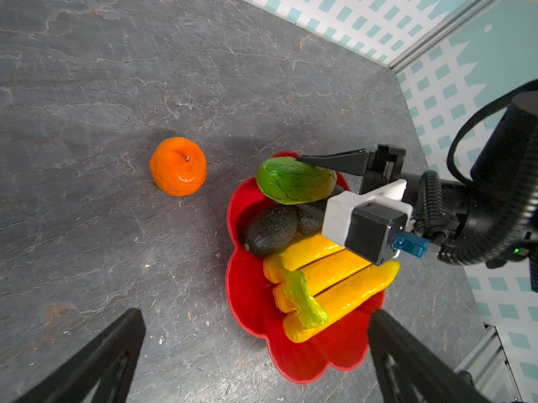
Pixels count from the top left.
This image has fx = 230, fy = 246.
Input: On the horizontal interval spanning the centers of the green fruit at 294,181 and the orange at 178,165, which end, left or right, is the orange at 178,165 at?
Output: left
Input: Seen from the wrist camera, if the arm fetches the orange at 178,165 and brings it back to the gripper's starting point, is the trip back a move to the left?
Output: no
